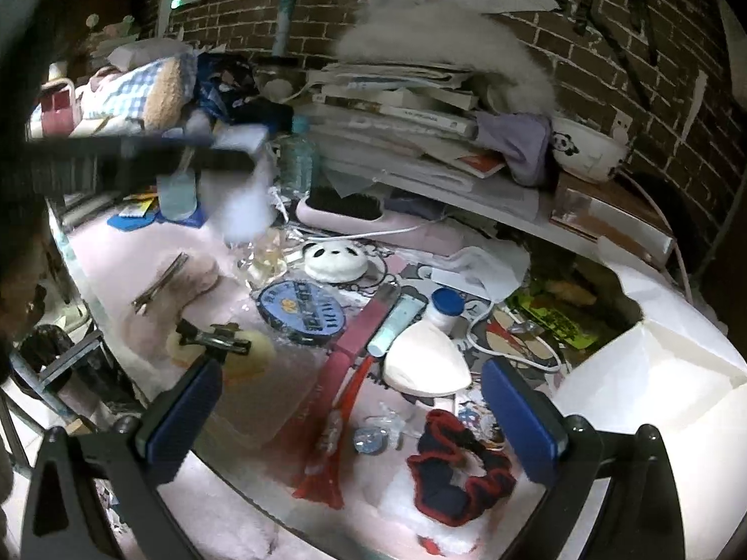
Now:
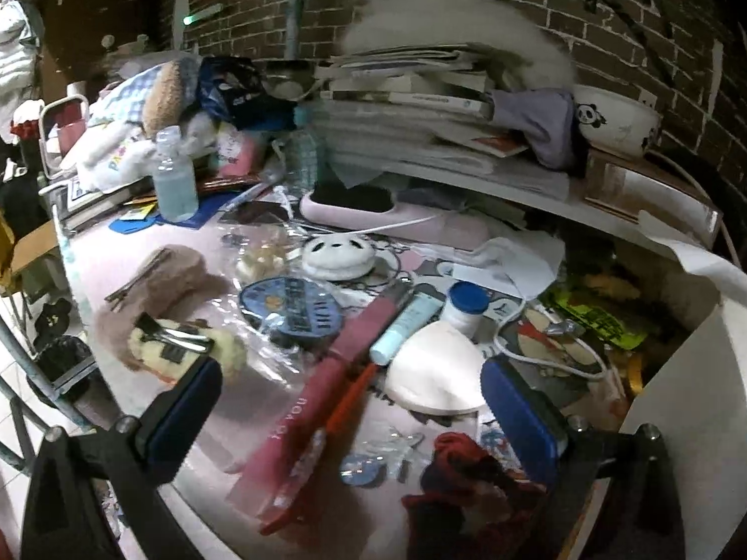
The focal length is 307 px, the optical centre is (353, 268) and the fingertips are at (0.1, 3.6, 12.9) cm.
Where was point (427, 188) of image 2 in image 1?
[411, 198]
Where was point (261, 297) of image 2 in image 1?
[277, 300]
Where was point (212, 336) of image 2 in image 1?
[248, 338]
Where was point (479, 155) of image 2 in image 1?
[461, 174]
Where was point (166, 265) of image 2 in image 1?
[185, 269]
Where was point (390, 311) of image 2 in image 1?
[383, 311]
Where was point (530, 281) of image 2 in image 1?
[498, 286]
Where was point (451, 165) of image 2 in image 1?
[435, 181]
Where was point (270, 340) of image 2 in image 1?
[289, 338]
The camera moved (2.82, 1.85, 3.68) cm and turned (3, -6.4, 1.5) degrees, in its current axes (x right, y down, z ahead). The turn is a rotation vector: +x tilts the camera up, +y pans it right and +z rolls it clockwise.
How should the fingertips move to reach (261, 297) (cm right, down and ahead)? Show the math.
Same point in image 1: (277, 300)
Lens distortion: small
With the camera's turn undone = (277, 300) rotated by (-3, 6.4, -1.5) degrees = (313, 317)
Disparity in x = 313 - 261 = 52 px
Pixels from centre = 313 - 353 = -40 px
Depth = (focal length * move right - pixels from centre * move ahead) / disparity = (307 * 2.82 - (-40) * 3.68) / 52 = (865.74 - (-147.2)) / 52 = 1012.94 / 52 = 19.5 cm
Right of the camera ~ -6.0 cm
Down from the camera ~ 1.9 cm
Offset = (right, down, depth) - fingertips = (-6.0, 1.9, 19.5) - (0.1, 3.6, 12.9) = (-6.1, -1.7, 6.6) cm
Would closing now pinch that exact spot? no
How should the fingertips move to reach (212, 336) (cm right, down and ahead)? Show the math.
Same point in image 1: (248, 338)
Lens distortion: too large to triangulate
Estimated depth ~ 14.0 cm
Right of the camera ~ -7.1 cm
Down from the camera ~ 3.5 cm
Offset = (right, down, depth) - fingertips = (-7.1, 3.5, 14.0) - (0.1, 3.6, 12.9) = (-7.2, -0.1, 1.1) cm
Would closing now pinch that exact spot? no
